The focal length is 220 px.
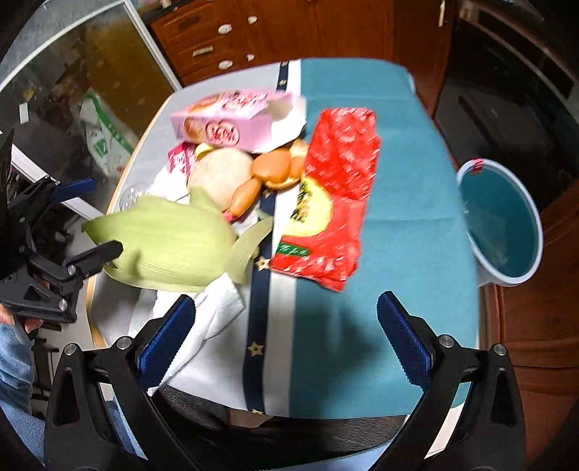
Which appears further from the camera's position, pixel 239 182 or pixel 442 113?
pixel 442 113

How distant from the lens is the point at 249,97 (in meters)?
0.28

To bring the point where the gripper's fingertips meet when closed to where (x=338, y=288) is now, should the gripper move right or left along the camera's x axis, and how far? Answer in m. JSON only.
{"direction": "right", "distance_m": 0.048}

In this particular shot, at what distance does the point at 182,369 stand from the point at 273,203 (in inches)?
8.95

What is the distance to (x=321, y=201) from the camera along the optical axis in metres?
0.24

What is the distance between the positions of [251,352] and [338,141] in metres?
0.24

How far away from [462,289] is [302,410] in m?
0.21

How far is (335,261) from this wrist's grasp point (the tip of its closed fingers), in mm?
87

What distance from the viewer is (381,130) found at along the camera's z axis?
27.6 cm

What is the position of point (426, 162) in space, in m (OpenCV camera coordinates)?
(0.187, -0.095, 0.244)

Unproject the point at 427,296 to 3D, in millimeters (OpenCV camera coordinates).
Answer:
(144, 63, 188)

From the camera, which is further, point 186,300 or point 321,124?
point 321,124

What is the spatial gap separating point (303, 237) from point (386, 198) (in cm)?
10.8

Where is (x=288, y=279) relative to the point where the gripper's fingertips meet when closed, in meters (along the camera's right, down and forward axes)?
(0.002, 0.010, 0.096)

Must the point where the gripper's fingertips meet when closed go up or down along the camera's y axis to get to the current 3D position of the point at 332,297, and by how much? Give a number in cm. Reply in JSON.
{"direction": "down", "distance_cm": 2.6}

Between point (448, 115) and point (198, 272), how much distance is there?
3.059ft

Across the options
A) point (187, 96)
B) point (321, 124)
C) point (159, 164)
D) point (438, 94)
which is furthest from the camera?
point (438, 94)

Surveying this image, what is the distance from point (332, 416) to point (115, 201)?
0.49 metres

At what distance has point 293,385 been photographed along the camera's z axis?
0.18 meters

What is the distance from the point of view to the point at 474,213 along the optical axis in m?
0.40

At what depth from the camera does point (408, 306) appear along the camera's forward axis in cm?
18.9

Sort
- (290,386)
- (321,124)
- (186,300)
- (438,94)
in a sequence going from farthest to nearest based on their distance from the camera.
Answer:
(438,94), (321,124), (290,386), (186,300)

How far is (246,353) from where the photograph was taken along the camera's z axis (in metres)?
0.20

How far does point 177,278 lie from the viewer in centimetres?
18.5

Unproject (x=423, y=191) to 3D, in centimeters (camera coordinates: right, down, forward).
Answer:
(16.6, -5.1, 23.0)

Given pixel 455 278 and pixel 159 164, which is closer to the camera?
pixel 455 278

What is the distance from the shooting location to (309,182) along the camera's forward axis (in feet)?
0.80
